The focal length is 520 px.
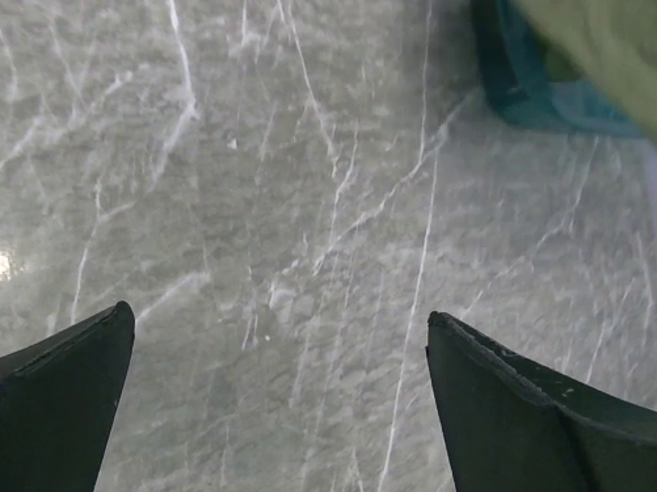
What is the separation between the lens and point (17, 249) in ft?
1.065

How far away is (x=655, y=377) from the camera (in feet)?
2.256

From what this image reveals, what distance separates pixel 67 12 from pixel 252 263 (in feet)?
0.743

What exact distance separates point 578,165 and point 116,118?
0.544 metres

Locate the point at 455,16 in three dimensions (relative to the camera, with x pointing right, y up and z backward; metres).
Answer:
(0.137, 0.248, -0.567)

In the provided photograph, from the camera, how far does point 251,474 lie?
38.9cm

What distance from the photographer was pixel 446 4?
0.562 metres

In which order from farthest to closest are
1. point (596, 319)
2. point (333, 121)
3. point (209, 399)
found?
1. point (596, 319)
2. point (333, 121)
3. point (209, 399)

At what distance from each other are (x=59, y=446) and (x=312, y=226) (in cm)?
35.0

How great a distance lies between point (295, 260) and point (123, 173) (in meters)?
0.152

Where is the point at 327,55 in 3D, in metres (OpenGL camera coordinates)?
(-0.002, 0.173, -0.472)

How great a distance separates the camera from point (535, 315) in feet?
1.898

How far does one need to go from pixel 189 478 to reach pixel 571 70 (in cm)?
48.2

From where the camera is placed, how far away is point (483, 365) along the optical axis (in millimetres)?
108

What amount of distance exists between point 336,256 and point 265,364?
0.368 feet

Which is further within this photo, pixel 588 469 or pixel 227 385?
pixel 227 385

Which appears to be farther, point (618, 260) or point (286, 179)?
point (618, 260)

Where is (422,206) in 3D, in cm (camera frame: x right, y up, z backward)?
(9.2, 3.8, -51.1)

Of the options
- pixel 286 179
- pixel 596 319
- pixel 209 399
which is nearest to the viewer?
pixel 209 399

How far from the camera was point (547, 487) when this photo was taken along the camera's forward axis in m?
0.080

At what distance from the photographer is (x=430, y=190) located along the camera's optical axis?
519mm

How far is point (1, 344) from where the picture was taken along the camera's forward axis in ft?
1.029

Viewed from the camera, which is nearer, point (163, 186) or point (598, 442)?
point (598, 442)
